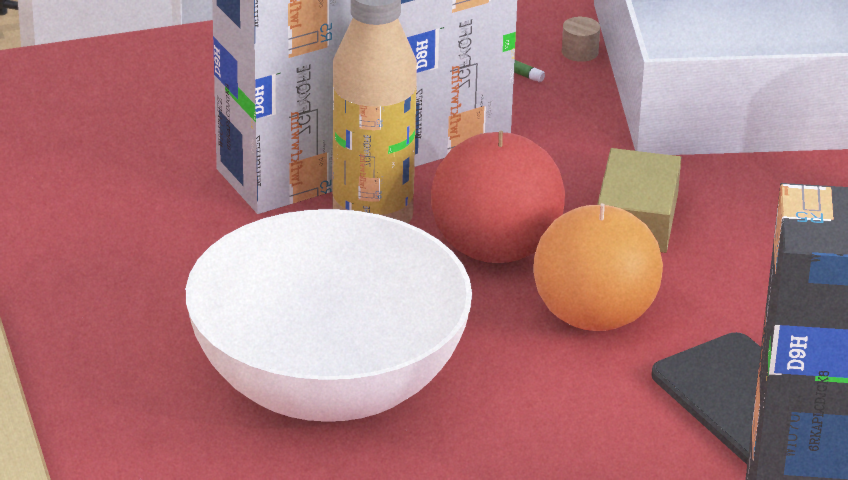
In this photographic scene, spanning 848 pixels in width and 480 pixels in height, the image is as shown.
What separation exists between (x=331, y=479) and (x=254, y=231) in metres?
0.169

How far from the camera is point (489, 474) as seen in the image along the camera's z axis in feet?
4.948

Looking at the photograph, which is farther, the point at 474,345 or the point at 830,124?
the point at 830,124

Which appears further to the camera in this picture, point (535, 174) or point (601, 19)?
point (601, 19)

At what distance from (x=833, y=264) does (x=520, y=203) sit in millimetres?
339

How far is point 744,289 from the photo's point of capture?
1.654 metres

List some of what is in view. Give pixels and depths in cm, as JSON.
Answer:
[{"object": "bottle", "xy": [374, 113], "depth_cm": 164.0}, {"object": "bowl", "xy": [328, 311], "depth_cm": 160.8}]

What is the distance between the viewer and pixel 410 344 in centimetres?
158.3

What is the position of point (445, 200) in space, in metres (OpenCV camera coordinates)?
(0.013, -0.024, 1.638)

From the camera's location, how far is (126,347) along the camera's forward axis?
5.230 ft

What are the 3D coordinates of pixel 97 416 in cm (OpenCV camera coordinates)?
(-18.4, 9.9, 154.2)

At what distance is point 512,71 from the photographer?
1753 millimetres

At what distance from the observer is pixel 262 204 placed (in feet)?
5.591

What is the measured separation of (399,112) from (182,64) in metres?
0.256

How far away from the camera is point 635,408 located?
1.558m

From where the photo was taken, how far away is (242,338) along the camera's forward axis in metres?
1.580

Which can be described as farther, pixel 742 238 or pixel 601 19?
pixel 601 19

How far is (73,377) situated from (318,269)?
0.157 meters
